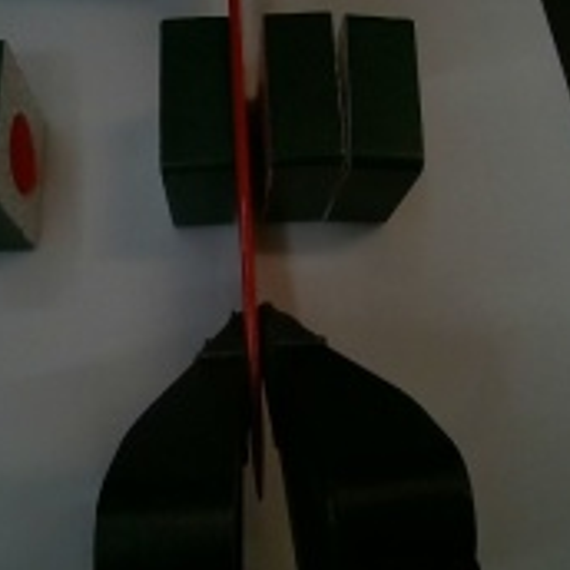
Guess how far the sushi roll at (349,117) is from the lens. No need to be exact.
12 cm
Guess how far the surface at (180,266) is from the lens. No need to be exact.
14 cm
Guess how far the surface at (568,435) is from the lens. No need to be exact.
14 cm
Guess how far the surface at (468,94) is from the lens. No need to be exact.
16 cm
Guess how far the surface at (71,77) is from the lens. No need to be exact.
15 cm
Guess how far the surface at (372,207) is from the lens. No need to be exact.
13 cm
